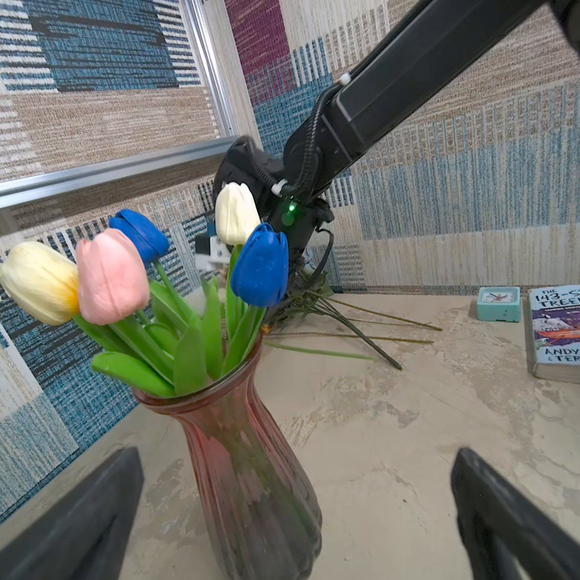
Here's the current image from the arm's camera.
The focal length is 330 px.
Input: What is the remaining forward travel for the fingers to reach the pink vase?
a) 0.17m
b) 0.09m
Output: b) 0.09m
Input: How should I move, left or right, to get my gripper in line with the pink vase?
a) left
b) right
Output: a) left
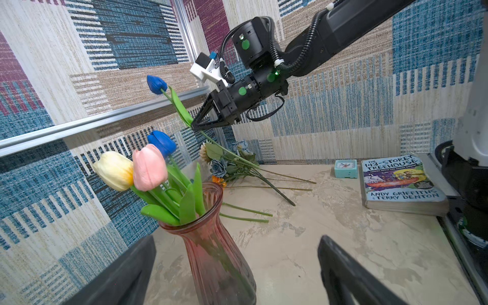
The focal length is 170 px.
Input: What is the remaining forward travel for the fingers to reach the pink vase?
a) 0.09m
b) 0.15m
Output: a) 0.09m
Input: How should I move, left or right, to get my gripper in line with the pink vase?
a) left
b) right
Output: a) left
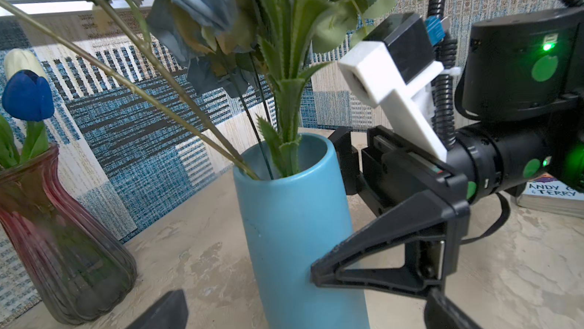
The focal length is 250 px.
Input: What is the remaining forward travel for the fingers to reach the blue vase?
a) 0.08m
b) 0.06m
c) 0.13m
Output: b) 0.06m
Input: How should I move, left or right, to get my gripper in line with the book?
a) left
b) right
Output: b) right
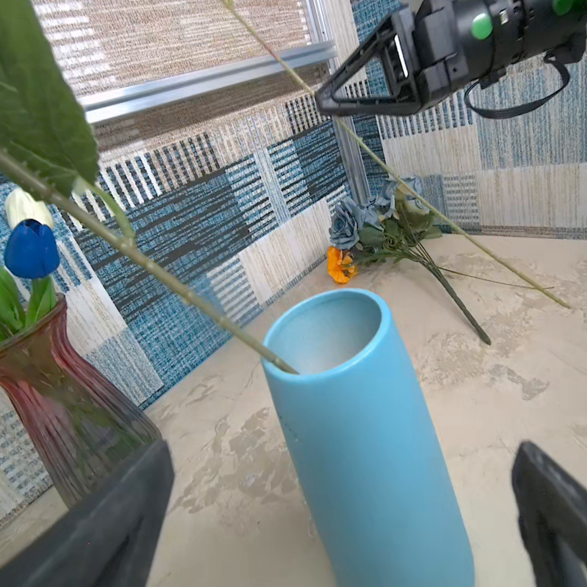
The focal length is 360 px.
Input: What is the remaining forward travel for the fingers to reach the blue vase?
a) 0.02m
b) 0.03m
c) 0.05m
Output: c) 0.05m
